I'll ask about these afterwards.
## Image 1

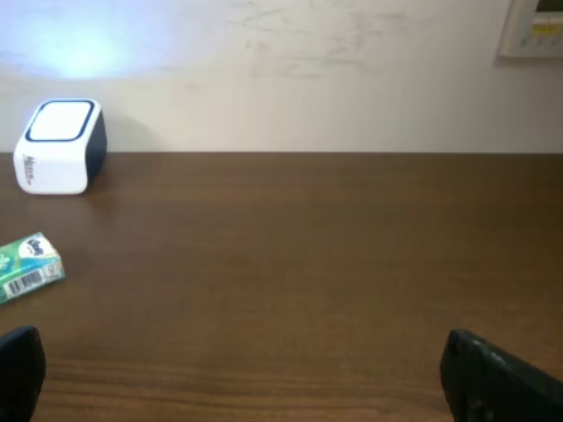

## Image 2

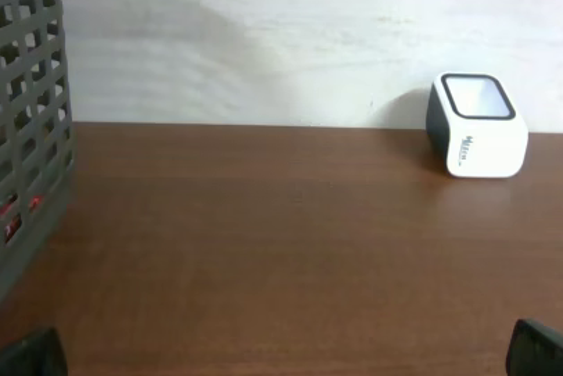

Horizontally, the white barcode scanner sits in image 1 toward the left.
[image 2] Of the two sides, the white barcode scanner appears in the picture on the right.
